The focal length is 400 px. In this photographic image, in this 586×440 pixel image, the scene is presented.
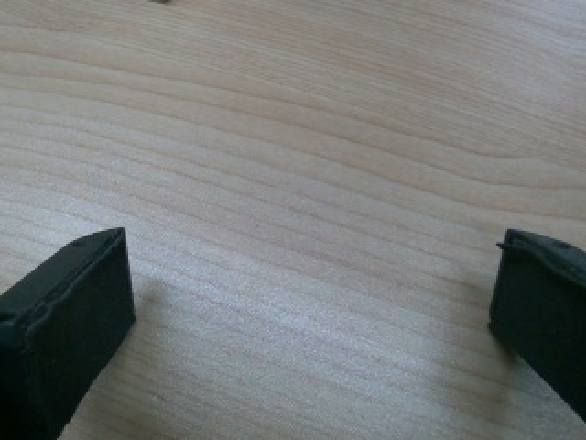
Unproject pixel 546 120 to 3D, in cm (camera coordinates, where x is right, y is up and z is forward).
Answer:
(8.0, 3.2, 12.9)

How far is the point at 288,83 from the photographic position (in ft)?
0.43

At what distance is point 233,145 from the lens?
0.12 m

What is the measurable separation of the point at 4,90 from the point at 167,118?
5.8 cm

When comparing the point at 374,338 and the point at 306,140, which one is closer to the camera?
the point at 374,338

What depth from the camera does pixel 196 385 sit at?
0.09 meters

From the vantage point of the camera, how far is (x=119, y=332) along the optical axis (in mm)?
84

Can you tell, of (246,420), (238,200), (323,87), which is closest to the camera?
(246,420)

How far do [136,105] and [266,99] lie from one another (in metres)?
0.04

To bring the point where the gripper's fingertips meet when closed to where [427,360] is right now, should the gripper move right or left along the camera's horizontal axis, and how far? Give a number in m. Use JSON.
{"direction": "right", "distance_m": 0.028}

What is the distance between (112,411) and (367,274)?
68 millimetres

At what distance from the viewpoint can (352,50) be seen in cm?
14.1

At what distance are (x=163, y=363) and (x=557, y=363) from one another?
8.0cm

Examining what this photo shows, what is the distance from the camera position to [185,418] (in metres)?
0.09

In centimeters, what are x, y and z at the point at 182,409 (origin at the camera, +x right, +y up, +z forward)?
(-2.5, -4.2, 8.7)

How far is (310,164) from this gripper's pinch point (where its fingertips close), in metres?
0.03

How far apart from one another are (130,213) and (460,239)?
91 millimetres

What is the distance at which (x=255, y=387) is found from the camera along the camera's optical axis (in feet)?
0.30

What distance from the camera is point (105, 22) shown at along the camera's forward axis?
0.14 m

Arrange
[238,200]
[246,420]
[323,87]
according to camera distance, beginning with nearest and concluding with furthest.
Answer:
[246,420], [238,200], [323,87]

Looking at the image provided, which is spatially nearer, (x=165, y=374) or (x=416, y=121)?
(x=165, y=374)

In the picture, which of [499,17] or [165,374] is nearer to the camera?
[165,374]

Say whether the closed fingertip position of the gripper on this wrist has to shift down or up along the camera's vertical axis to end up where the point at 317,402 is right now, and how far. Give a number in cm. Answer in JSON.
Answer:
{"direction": "down", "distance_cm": 3.2}

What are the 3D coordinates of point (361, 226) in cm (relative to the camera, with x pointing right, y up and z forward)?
(1.9, -0.2, 11.0)

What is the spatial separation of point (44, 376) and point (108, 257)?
25mm

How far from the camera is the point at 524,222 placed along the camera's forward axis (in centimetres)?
11.2

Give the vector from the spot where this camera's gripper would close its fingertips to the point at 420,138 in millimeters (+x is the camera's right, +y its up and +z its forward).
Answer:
(35, 34, 12)
